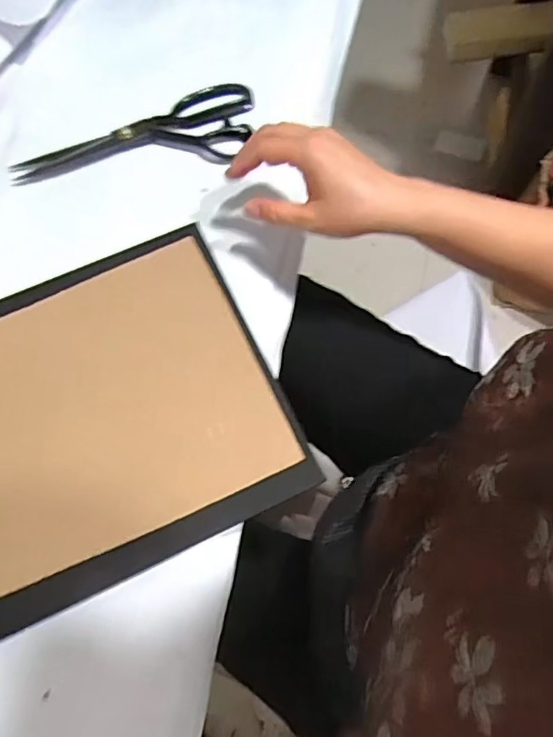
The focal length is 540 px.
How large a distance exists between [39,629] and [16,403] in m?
0.173

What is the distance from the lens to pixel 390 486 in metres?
0.432

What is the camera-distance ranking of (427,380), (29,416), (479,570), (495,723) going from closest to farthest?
(495,723) < (479,570) < (29,416) < (427,380)

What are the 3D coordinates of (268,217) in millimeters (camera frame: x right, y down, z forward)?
(-7, -124, 443)

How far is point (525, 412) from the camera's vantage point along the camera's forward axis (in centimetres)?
27.6

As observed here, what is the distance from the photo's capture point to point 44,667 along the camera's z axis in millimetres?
380

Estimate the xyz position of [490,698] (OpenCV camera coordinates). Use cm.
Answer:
(8.5, 13.0, 21.0)

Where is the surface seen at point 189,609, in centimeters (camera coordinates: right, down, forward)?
(-6.6, 18.1, 40.3)

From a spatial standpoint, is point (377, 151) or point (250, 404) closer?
point (250, 404)

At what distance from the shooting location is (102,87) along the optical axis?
738 mm

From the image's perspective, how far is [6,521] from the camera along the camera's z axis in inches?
16.13

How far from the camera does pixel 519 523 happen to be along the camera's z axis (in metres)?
0.238

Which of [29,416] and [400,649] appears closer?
[400,649]

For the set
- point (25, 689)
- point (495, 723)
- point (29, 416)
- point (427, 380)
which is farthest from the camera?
point (427, 380)

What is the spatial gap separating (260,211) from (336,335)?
0.154 meters

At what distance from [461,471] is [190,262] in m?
0.295

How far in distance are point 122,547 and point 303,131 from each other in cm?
35.0

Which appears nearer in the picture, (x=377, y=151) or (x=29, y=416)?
(x=29, y=416)

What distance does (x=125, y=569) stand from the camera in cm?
39.9

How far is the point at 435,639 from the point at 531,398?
0.423ft

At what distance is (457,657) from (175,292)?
345mm

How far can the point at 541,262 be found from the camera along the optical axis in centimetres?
42.7

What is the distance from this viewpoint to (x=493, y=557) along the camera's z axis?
245mm
